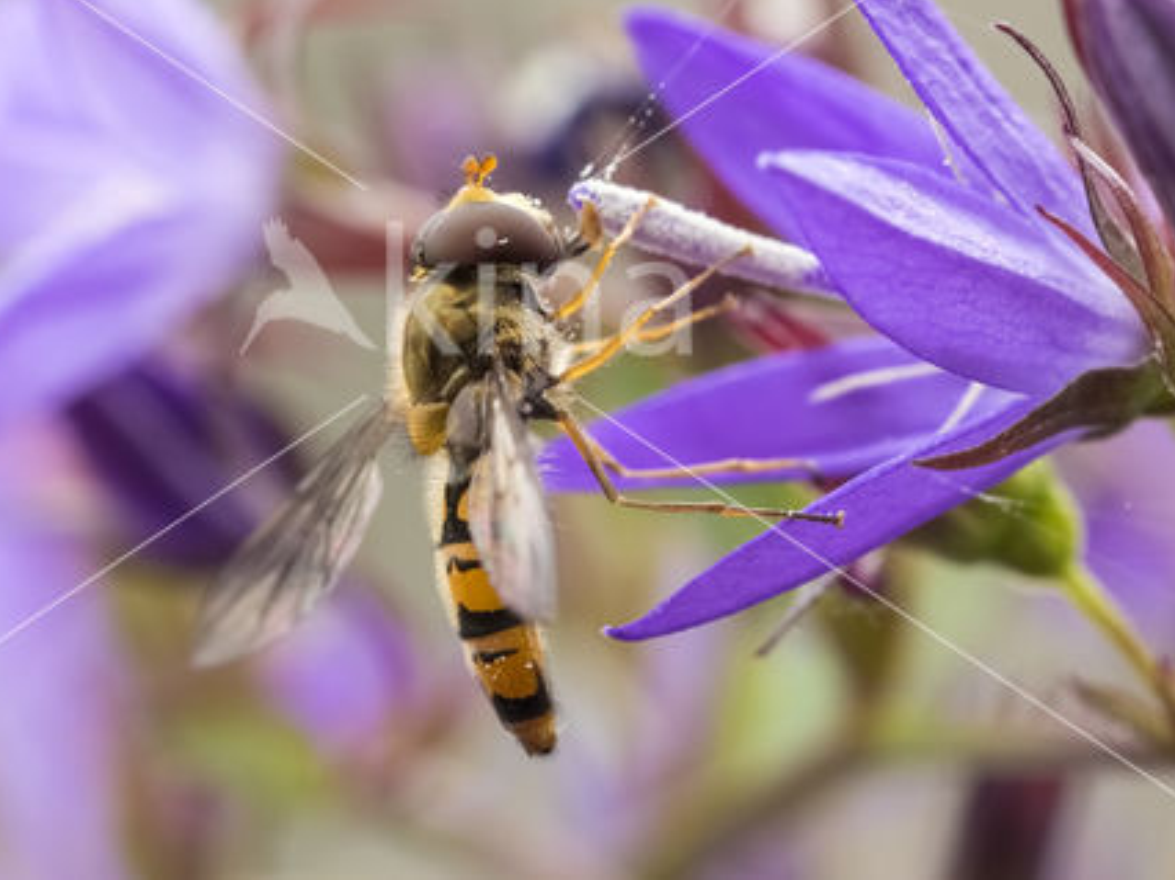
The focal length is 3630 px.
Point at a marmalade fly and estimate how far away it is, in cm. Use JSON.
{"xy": [475, 440], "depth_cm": 7.2}
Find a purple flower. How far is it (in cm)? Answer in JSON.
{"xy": [884, 260], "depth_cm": 6.2}
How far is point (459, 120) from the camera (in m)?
0.097
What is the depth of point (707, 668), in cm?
9.5
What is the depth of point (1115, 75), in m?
0.061
